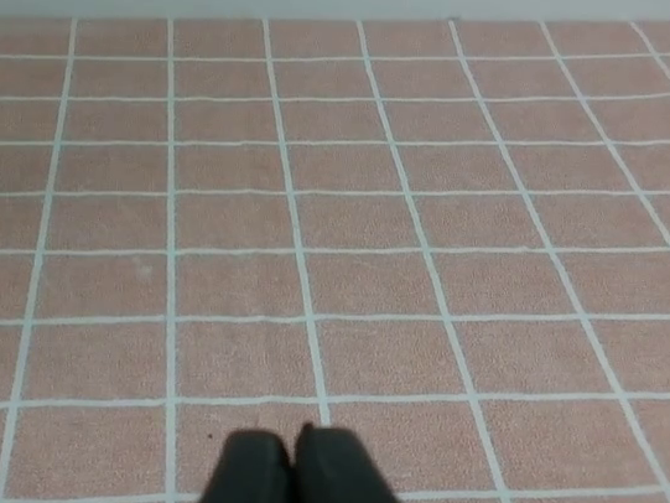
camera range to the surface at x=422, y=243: 0.450 meters.
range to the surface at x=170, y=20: 0.586 meters.
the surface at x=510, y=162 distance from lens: 0.505 meters.
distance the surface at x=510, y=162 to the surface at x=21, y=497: 0.269 meters.
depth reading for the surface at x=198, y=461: 0.348 meters.
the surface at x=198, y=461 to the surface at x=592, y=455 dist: 0.125 meters.
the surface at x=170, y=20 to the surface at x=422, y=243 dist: 0.217 meters.
